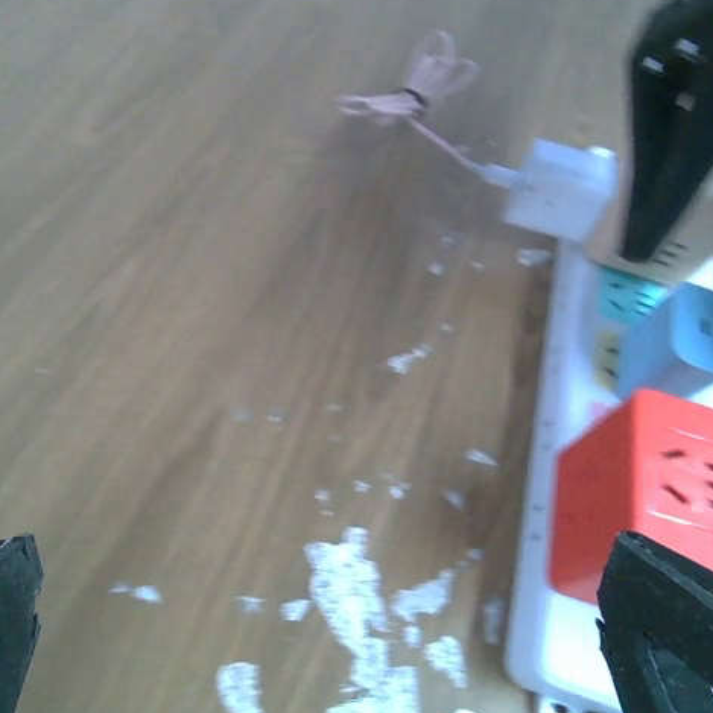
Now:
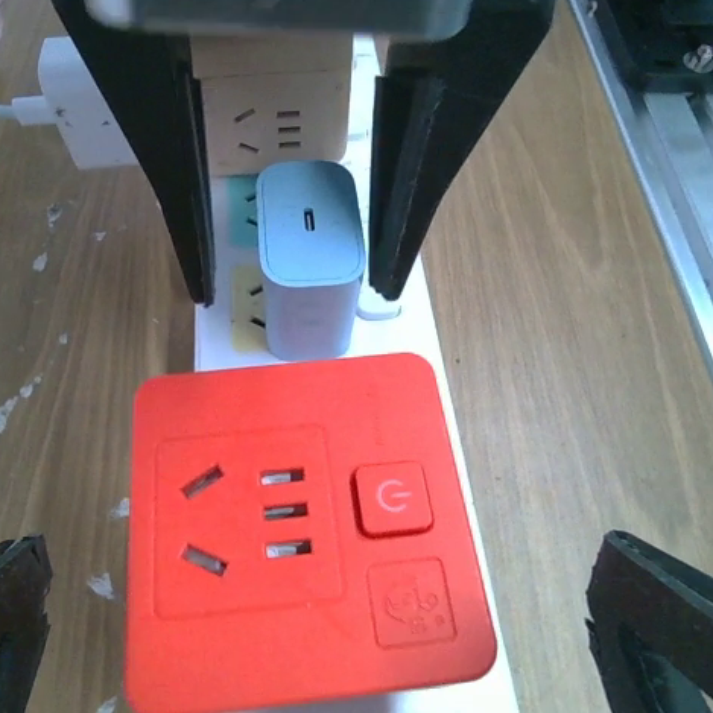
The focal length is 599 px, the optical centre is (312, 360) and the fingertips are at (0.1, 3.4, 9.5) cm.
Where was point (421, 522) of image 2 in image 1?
out of view
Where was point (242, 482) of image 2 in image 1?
[694, 463]
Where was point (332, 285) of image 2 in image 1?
out of view
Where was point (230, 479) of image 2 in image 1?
[688, 459]
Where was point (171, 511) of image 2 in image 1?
[655, 462]
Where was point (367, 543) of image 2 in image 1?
out of view
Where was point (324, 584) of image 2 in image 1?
out of view
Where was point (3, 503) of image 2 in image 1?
[397, 420]
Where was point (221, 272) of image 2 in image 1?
[589, 329]
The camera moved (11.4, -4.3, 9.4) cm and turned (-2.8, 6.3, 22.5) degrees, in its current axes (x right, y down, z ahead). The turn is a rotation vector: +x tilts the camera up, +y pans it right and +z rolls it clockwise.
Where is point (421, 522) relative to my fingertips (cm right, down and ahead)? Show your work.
Same point in image 1: out of view, so can't triangulate
Depth by eye ≈ 10.1 cm
Right of the camera = (x - centre x) * depth / focal length = (421 - 312) * 10.1 / 599 = 1.8 cm
Down from the camera = (y - centre y) * depth / focal length = (522 - 360) * 10.1 / 599 = 2.7 cm
From the fingertips = (right, down, depth) - fingertips = (1.8, 2.7, 10.1) - (0.1, 3.4, 9.5) = (1.7, -0.7, 0.6) cm
Would the fingertips close on that exact spot? maybe
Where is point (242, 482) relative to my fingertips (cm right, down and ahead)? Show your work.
Same point in image 1: (694, 463)
Lens distortion: small
Without the rotation = (694, 463) rotated by (2.8, -6.3, -22.5) degrees = (612, 297)
Shift in x = 612 - 242 = 370 px
Pixels from centre = 612 - 312 = 300 px
Depth = (focal length * move right - pixels from centre * move ahead) / shift = (599 * 11.4 - 300 * 9.4) / 370 = (6828.6 - 2820) / 370 = 4008.6 / 370 = 10.8 cm
Right of the camera = (x - centre x) * depth / focal length = (242 - 312) * 10.8 / 599 = -1.3 cm
Down from the camera = (y - centre y) * depth / focal length = (482 - 360) * 10.8 / 599 = 2.2 cm
From the fingertips = (right, down, depth) - fingertips = (-1.3, 2.2, 10.8) - (0.1, 3.4, 9.5) = (-1.4, -1.2, 1.3) cm
Would the fingertips close on that exact spot? no
